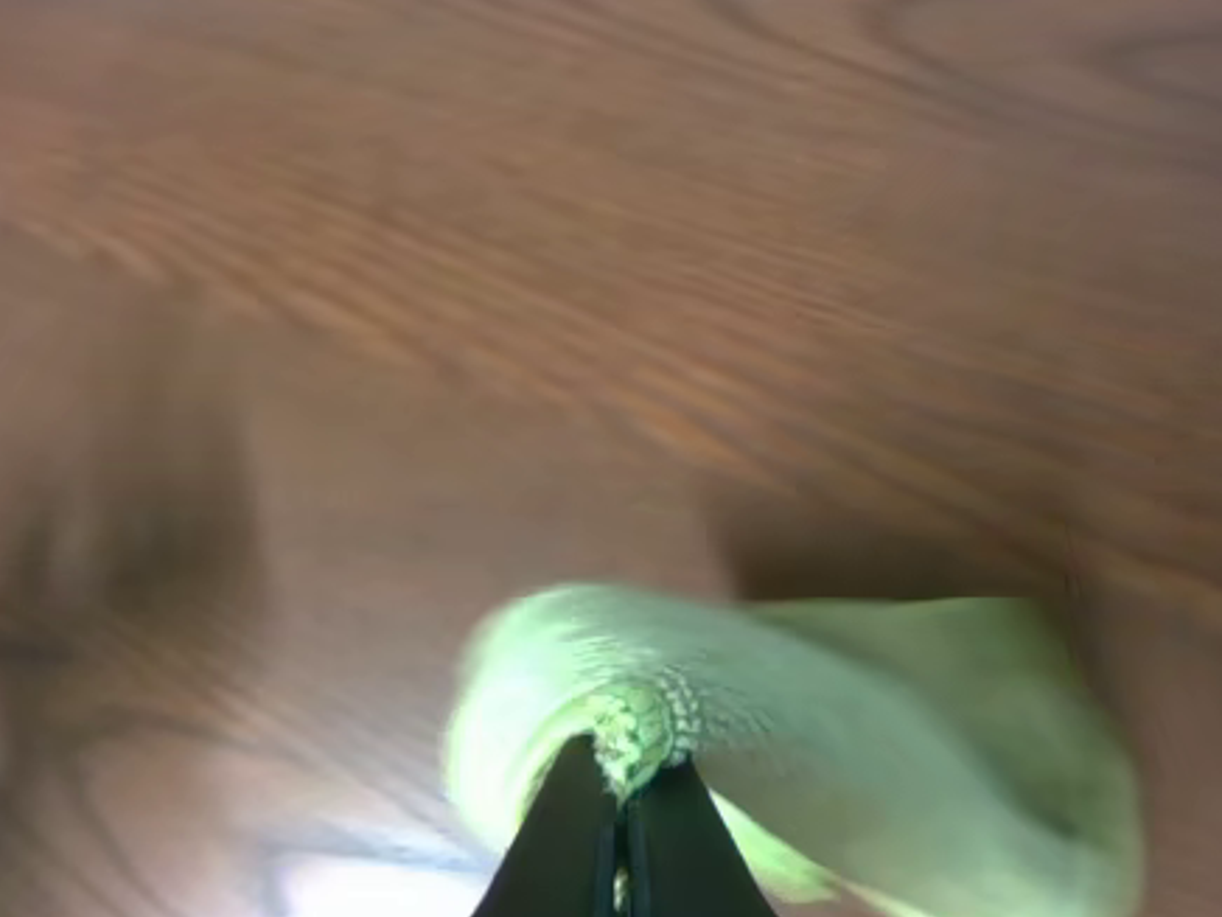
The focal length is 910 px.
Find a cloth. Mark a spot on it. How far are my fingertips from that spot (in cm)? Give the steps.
Where the fingertips would meet: pixel (606, 804), depth ≈ 9.5 cm
Cloth: pixel (875, 680), depth ≈ 33.7 cm
Forward = object depth − fingertip depth = 33.7 − 9.5 = 24.2 cm
Right of the fingertips ≈ 9.9 cm
Down from the fingertips ≈ 4.3 cm
Distance = √(forward² + right² + down²) = √(24.2² + 9.9² + 4.3²) = 26.5 cm
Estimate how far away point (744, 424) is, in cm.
39.1
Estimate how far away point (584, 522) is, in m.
0.391
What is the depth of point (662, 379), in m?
0.405
